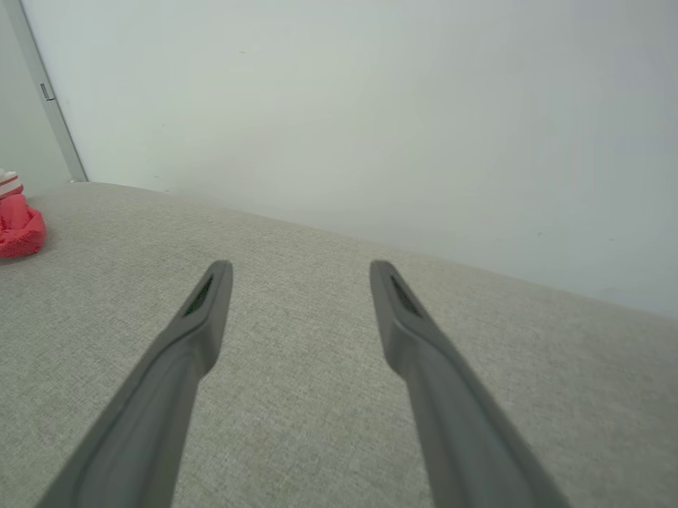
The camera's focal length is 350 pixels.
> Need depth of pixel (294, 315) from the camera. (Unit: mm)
235
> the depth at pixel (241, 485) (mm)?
143
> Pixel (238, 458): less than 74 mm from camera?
No.
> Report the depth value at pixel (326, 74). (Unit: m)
0.444
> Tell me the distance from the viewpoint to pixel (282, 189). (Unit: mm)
560
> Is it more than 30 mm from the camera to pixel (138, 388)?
Yes.
